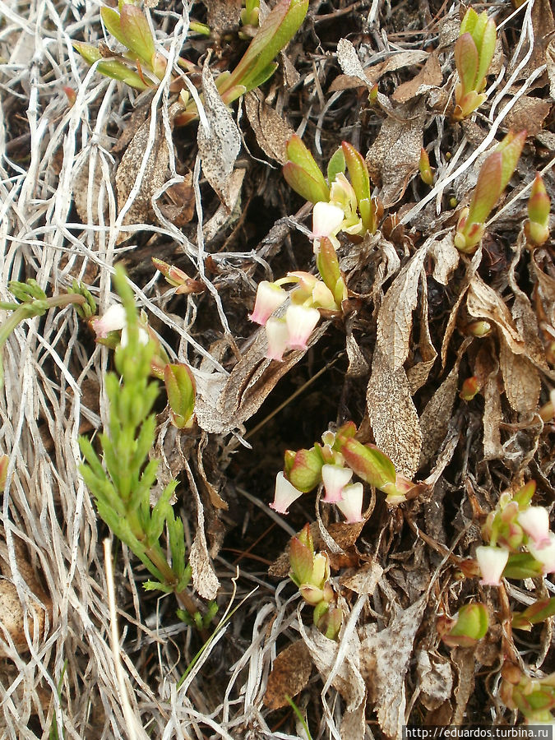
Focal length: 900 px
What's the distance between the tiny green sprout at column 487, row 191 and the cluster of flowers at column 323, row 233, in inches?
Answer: 0.8 inches
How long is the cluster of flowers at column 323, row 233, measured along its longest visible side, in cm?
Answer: 2.6 centimeters
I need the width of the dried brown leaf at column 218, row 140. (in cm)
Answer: 0.5 centimeters
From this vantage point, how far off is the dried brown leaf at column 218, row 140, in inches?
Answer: 4.7 inches
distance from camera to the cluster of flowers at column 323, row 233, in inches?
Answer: 4.1 inches
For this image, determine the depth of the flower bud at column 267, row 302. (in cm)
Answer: 10.4 centimeters
